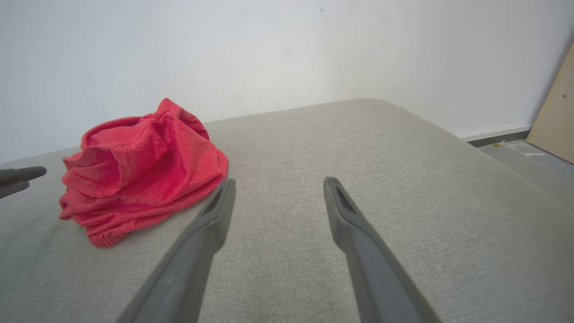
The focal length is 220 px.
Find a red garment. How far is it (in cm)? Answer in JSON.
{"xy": [148, 167], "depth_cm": 22.5}
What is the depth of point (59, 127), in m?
0.61
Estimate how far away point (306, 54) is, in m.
0.61
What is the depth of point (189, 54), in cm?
56.6
